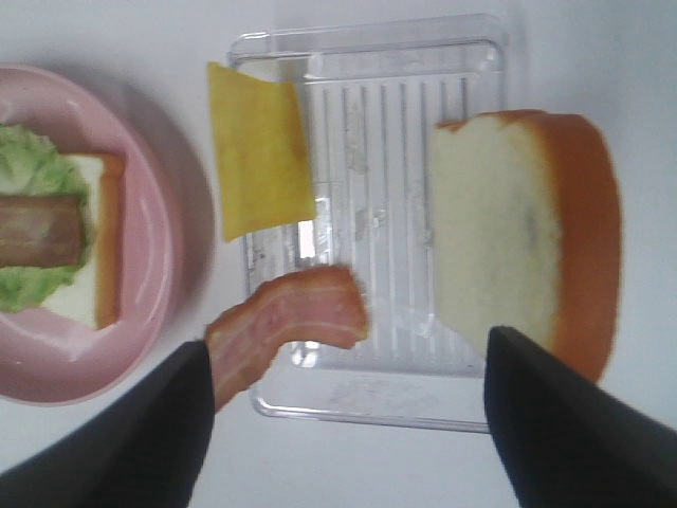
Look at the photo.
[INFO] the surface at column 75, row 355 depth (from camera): 14 inches
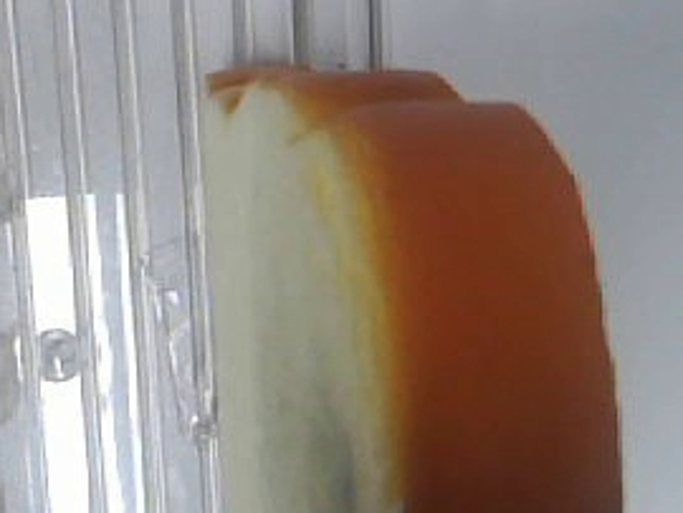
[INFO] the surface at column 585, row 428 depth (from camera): 4 inches
